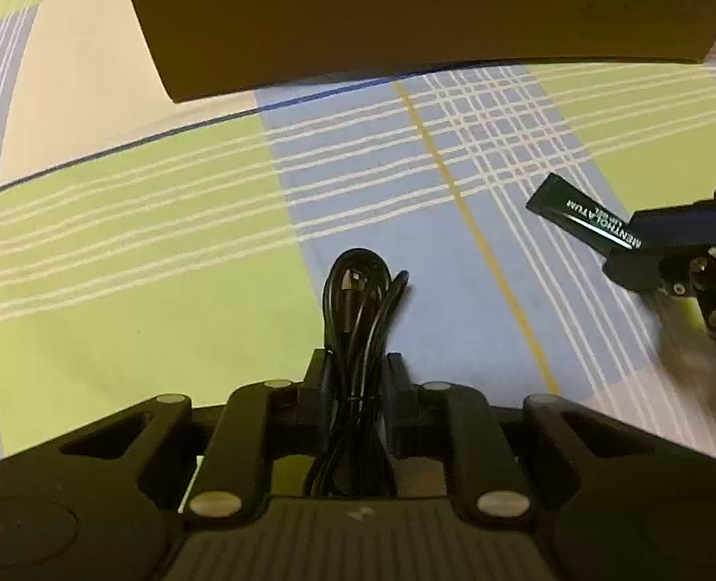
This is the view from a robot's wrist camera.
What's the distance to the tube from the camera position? Roughly 7 inches.
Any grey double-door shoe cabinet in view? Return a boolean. False
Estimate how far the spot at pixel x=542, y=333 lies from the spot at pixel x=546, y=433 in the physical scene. Roughly 4 inches.
